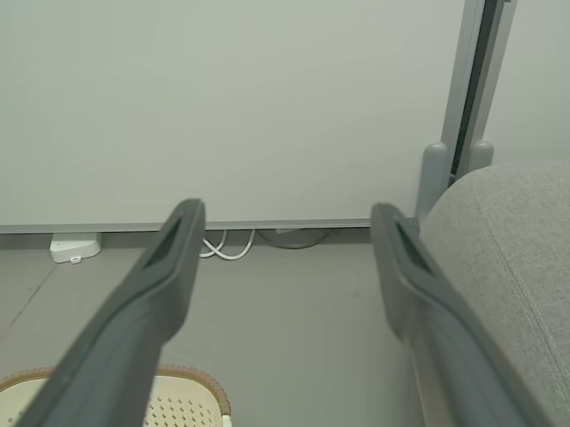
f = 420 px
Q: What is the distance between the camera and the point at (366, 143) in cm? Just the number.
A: 71.0
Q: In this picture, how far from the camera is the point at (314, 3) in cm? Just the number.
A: 58.1
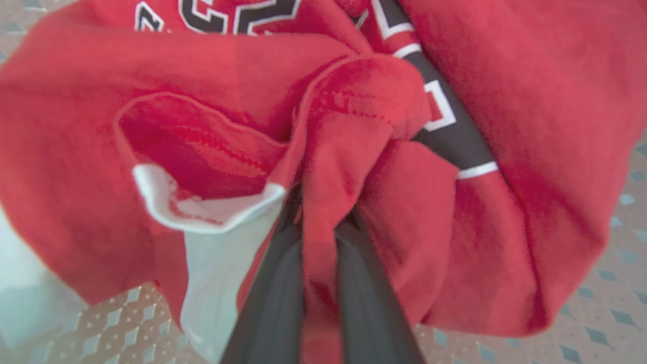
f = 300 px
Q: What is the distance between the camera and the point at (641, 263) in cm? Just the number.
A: 11.1
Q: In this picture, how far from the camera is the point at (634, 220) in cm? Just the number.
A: 11.9
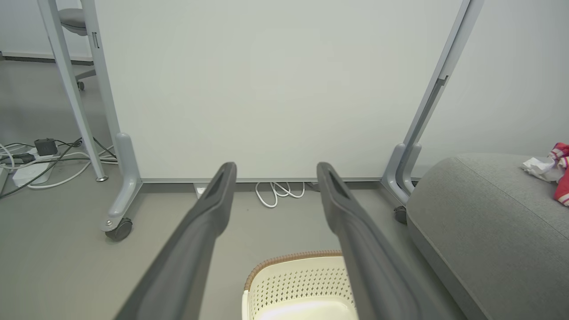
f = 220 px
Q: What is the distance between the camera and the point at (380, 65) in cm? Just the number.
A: 65.2
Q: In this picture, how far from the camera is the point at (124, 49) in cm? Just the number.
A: 51.9
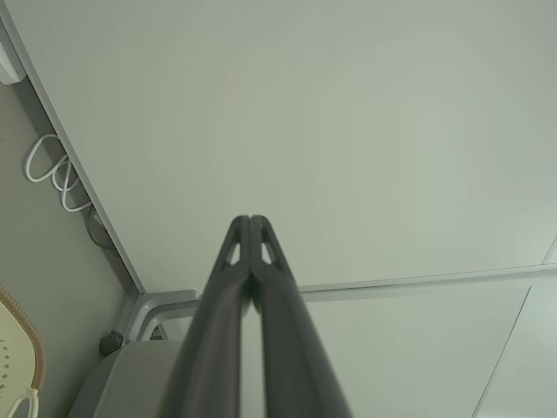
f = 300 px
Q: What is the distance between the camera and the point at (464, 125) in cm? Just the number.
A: 64.3
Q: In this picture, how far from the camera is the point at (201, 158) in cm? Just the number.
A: 65.8
